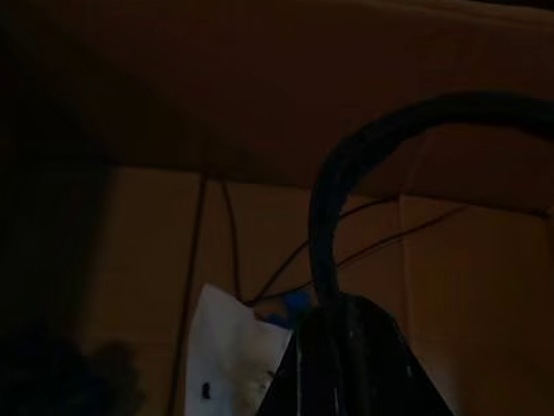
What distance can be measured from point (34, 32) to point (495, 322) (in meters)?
0.34

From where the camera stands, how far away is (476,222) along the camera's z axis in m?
0.42

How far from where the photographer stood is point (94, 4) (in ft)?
1.02

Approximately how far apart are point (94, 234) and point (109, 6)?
15.6 centimetres

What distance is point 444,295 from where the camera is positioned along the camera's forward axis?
38.3 centimetres

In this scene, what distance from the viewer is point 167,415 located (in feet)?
1.07

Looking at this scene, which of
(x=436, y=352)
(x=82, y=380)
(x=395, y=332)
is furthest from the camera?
(x=436, y=352)

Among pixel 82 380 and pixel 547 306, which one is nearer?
pixel 82 380

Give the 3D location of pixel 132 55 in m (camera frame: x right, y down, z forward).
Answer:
(-0.086, -0.090, 0.335)

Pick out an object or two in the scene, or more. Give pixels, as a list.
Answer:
- black cable (431, 122)

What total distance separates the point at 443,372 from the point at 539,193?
0.16m

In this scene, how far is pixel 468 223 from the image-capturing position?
0.42 meters

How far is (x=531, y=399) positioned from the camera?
34.3cm

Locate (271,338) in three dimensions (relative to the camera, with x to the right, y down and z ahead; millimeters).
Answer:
(-3, 78, 325)

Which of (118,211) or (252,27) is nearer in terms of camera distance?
(252,27)

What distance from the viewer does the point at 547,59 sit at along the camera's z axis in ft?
1.06

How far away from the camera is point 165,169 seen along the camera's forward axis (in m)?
0.42

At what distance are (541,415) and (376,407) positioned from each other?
0.33m
